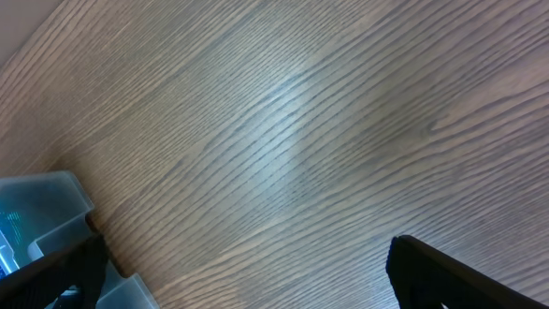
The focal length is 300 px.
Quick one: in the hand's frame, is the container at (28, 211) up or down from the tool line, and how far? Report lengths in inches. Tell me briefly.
The gripper should go 5.4 inches down.
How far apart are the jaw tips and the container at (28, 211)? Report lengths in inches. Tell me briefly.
The container is 13.3 inches away.
